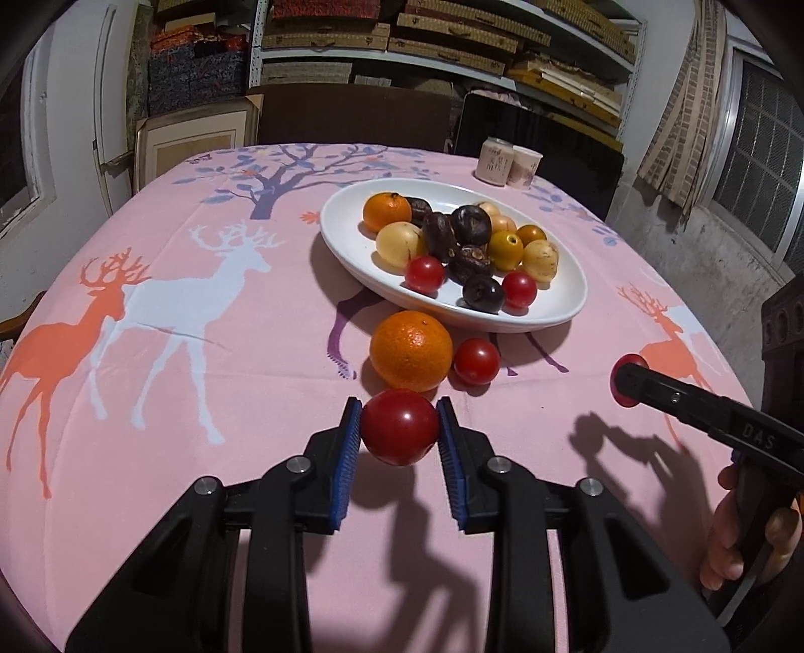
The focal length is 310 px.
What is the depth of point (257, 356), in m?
0.18
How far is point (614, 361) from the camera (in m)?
0.23
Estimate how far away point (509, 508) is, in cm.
6.2
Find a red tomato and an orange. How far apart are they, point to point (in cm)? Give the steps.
Red tomato: at (400, 427), depth ≈ 10.6 cm
Orange: at (411, 345), depth ≈ 16.0 cm
Gap across the image ≈ 2.7 cm
Depth gap = 16.0 - 10.6 = 5.4 cm
Total distance = √(gap across the image² + depth gap²) = √(2.7² + 5.4²) = 6.0 cm
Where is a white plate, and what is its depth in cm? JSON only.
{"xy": [350, 205], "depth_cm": 29.5}
